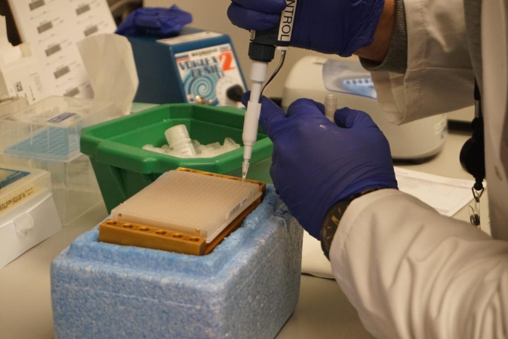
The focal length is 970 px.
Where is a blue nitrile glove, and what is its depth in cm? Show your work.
Pixel: (323, 157)
Opposite edges: (242, 100), (395, 187)
Size in the image = √((395 − 242)² + (187 − 100)²) = 176 px
Real size ≈ 17.3 cm
Distance from the camera = focal length × real size ÷ size in the image = 970 × 17.3 ÷ 176 = 95.3 cm
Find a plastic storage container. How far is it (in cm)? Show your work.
Pixel: (150, 129)
Opposite edges: (91, 160), (265, 134)
Size in the image = √((265 − 91)² + (160 − 134)²) = 176 px
Real size ≈ 20.7 cm
Distance from the camera = focal length × real size ÷ size in the image = 970 × 20.7 ÷ 176 = 114.1 cm
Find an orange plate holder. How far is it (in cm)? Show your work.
Pixel: (171, 236)
Opposite edges: (100, 240), (260, 202)
Size in the image = √((260 − 100)² + (240 − 202)²) = 164 px
Real size ≈ 14.9 cm
Distance from the camera = focal length × real size ÷ size in the image = 970 × 14.9 ÷ 164 = 88.1 cm
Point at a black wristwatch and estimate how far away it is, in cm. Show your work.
Pixel: (336, 218)
Opposite edges: (321, 248), (370, 188)
Size in the image = √((370 − 321)² + (248 − 188)²) = 77 px
Real size ≈ 7.3 cm
Distance from the camera = focal length × real size ÷ size in the image = 970 × 7.3 ÷ 77 = 92.0 cm
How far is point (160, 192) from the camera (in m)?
0.95
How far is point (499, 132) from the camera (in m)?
0.88
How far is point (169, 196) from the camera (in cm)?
94.0
